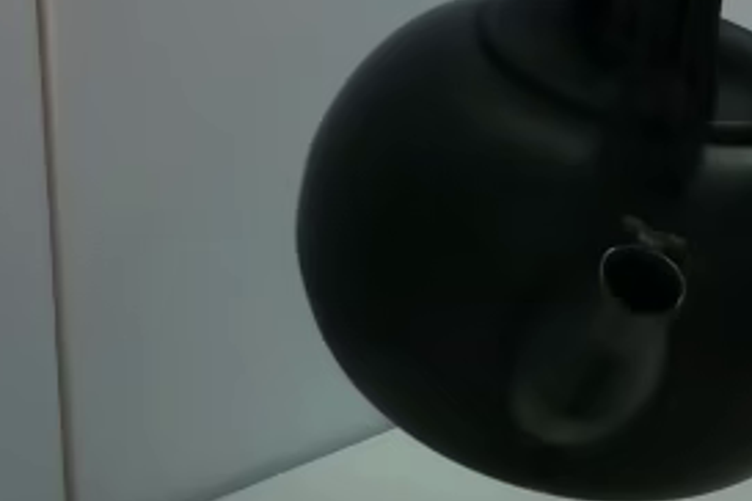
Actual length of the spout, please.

0.040 m

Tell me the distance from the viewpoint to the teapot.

0.294 m

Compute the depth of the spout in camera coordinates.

0.294 m

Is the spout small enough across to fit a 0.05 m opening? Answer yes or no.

yes

